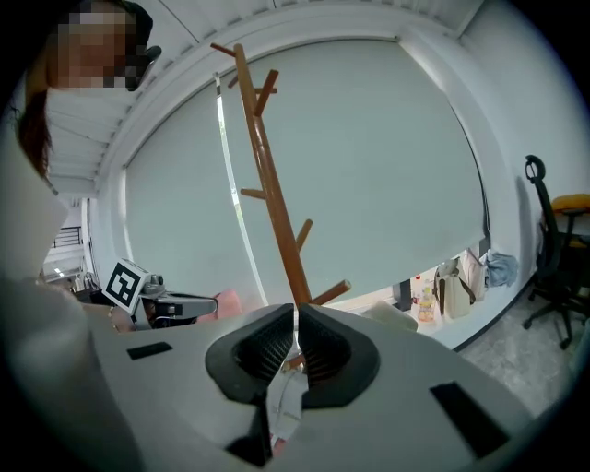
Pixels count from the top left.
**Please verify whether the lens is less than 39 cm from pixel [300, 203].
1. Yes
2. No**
2

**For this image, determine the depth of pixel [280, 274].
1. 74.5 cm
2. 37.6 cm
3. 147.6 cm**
1

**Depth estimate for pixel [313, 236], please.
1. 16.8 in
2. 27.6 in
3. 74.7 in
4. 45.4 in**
2

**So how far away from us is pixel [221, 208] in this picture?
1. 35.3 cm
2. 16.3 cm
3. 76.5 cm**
3

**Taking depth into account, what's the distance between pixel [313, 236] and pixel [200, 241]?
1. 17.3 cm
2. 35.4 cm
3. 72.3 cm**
3

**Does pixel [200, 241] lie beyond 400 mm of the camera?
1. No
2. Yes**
2

